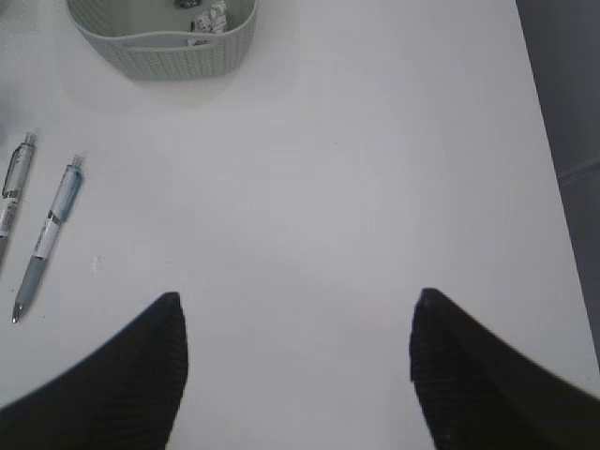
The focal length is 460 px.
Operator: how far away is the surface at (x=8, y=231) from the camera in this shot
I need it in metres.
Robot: 0.401m.
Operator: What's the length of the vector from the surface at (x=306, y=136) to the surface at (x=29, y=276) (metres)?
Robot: Around 0.273m.
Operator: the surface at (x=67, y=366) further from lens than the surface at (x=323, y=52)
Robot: no
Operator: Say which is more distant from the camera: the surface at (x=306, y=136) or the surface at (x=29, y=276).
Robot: The surface at (x=306, y=136) is the farther one.
